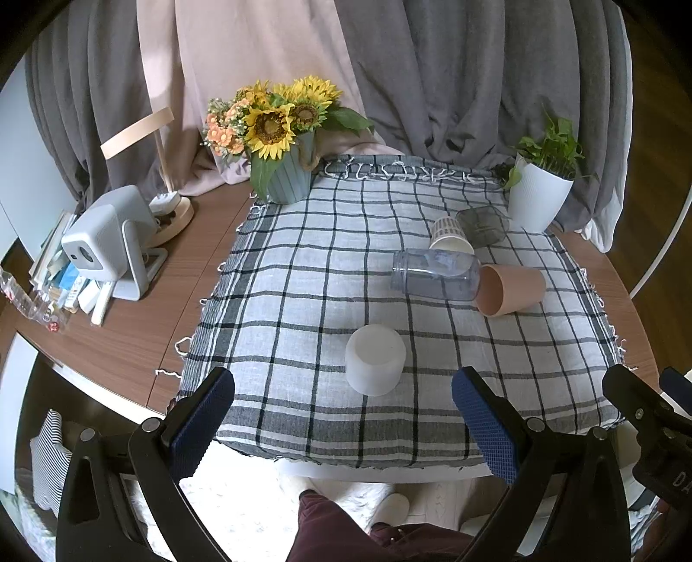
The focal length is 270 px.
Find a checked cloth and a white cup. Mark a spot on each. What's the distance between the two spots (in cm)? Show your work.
Checked cloth: pixel (303, 268), depth: about 42.0 cm
White cup: pixel (375, 360), depth: about 25.4 cm
Offset in the image plane: about 14.2 cm
Depth offset = 42.0 - 25.4 = 16.6 cm
Total distance = sqrt(offset in the image plane^2 + depth offset^2) = sqrt(14.2^2 + 16.6^2) = 21.8 cm
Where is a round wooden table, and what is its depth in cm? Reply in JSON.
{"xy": [130, 337], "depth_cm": 35.2}
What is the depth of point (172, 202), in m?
0.534
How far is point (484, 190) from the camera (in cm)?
56.6
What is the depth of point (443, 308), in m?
0.361
